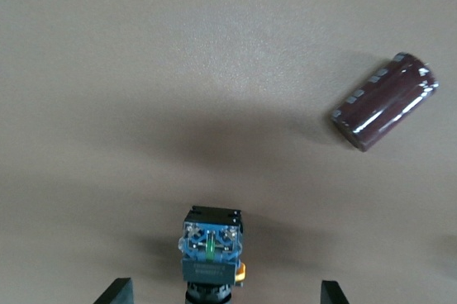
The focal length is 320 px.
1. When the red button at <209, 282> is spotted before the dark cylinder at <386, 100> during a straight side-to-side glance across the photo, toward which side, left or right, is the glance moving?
Right
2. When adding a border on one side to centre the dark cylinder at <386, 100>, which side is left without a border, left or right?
Left
